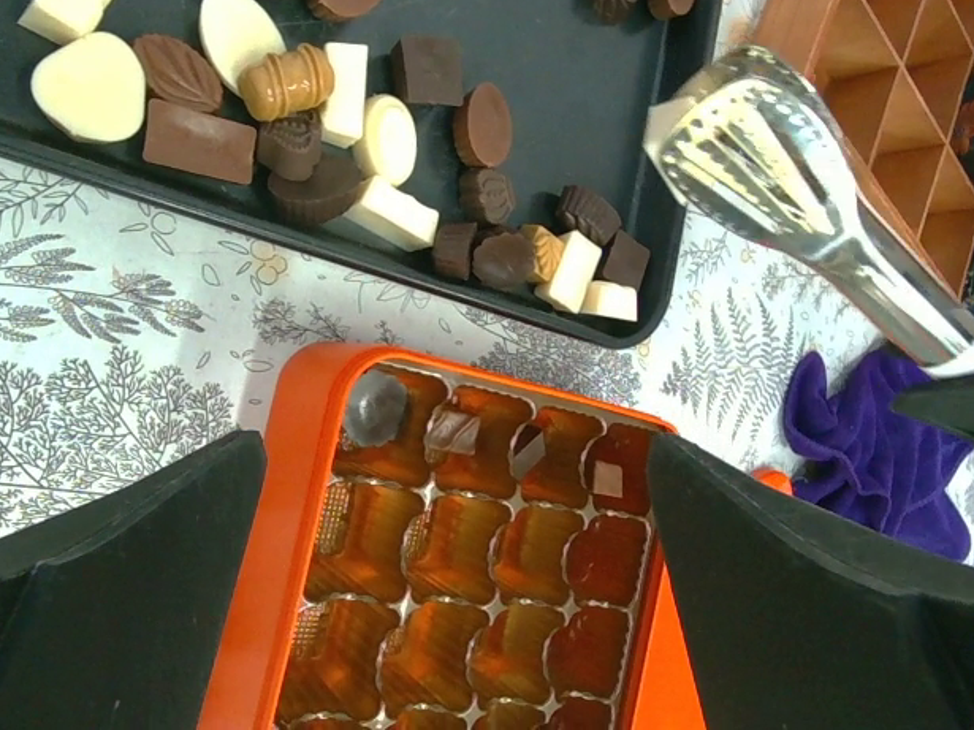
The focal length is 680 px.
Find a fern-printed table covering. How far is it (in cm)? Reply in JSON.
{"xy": [45, 330], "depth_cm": 22.4}
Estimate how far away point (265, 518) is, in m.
0.247
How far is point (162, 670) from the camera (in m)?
0.100
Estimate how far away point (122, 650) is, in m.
0.088
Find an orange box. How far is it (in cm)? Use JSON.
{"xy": [380, 475], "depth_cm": 27.1}
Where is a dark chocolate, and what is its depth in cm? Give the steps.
Location: (198, 143)
Endpoints: (192, 171), (206, 114)
Apparent size = sqrt((206 - 192)^2 + (171 - 114)^2) = 59 px
True size ≈ 2.0 cm
Distance = focal length * true size / apparent size = 680 * 2.0 / 59 = 23.1 cm
